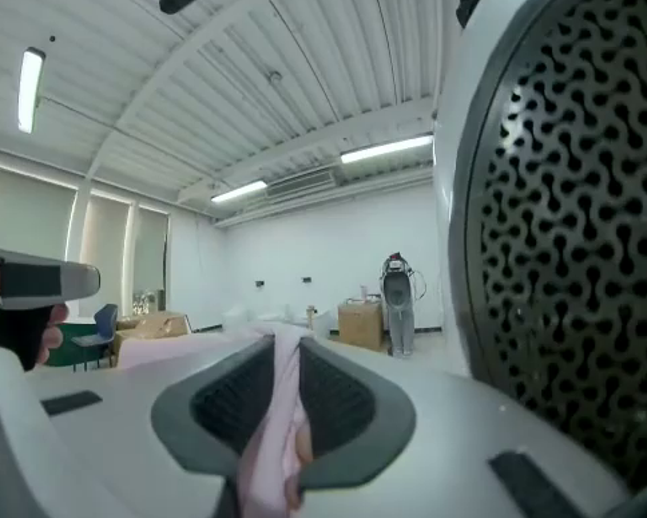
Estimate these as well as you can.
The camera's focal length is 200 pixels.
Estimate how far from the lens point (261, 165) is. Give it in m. 2.59 metres
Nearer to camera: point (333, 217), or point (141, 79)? point (141, 79)
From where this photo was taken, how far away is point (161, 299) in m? 3.23 metres
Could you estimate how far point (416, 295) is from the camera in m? 3.34 metres
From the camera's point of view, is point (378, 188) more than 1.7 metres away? yes
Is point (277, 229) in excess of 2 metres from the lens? yes
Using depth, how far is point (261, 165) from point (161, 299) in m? 3.27 metres
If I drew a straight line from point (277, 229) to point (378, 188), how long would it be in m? 2.26 metres
